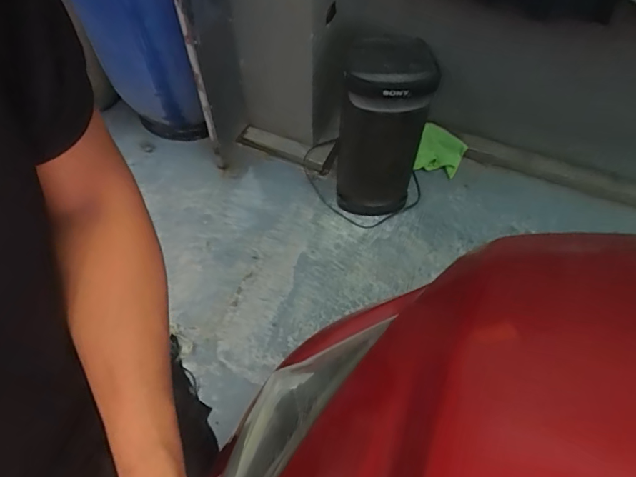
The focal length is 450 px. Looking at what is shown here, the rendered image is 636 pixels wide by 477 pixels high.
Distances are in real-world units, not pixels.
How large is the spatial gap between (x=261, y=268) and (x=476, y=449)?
91.4cm

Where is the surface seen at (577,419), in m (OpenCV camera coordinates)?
(0.578, 0.403, 0.992)

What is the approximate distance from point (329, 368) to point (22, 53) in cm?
48.1

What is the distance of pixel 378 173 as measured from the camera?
5.585ft

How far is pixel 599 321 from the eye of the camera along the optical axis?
0.839 metres

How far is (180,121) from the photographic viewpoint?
1.814 m

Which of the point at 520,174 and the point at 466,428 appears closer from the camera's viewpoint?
the point at 466,428

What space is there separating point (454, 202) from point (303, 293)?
692mm

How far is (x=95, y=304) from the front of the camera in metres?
0.314

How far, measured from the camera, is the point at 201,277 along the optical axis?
64.06 inches

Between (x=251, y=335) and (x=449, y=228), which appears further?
(x=449, y=228)

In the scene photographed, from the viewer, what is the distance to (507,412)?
3.297 feet

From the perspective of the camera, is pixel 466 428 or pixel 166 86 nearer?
pixel 466 428

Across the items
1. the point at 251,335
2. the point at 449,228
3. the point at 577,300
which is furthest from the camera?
the point at 449,228

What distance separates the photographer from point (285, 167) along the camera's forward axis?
190.0 cm

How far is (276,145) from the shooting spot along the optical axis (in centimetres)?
192.4

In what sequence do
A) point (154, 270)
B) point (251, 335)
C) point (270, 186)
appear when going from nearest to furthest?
point (154, 270) < point (251, 335) < point (270, 186)

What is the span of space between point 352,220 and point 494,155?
629mm

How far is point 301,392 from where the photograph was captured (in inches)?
22.41

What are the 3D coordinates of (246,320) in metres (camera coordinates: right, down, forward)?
(-0.248, 0.285, 1.538)

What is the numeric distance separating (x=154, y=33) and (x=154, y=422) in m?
1.358

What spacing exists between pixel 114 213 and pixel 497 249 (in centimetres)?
64.4

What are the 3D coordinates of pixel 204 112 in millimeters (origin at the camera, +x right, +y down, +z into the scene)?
(-422, -469, 1658)
